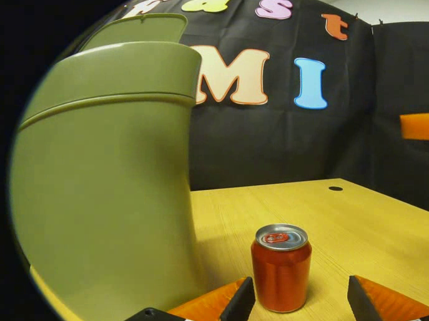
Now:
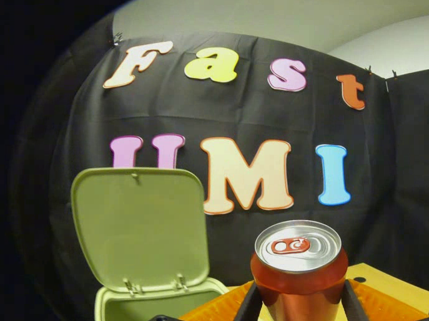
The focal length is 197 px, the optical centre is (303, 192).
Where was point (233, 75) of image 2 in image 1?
[224, 7]
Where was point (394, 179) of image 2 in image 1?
[374, 102]
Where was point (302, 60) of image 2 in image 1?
[290, 0]
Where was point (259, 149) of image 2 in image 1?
[239, 55]
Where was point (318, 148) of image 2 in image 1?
[297, 60]
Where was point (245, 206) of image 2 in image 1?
[218, 98]
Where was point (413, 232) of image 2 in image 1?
[392, 153]
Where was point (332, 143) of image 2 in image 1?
[311, 58]
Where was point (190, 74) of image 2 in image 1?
[186, 9]
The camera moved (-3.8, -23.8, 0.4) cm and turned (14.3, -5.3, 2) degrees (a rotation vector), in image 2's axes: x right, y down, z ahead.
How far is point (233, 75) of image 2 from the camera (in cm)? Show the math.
In image 1: (224, 7)
Lens distortion: too large to triangulate
Depth ≈ 61.6 cm
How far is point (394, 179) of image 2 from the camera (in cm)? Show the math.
In image 1: (374, 102)
Lens distortion: too large to triangulate
Depth ≈ 96.0 cm
